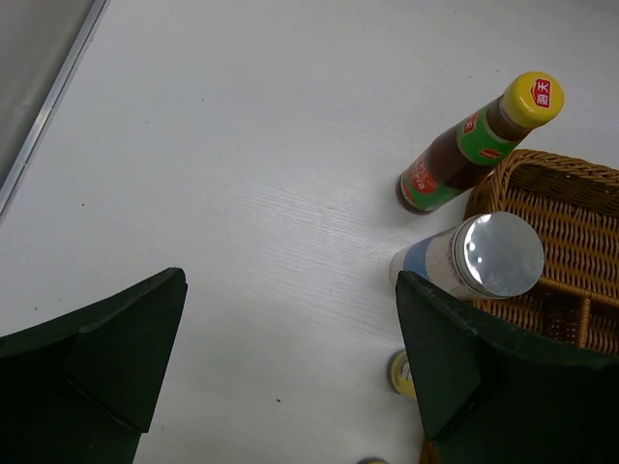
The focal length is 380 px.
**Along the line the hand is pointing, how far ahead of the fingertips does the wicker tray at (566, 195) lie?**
209 mm.

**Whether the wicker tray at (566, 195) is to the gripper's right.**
Yep.

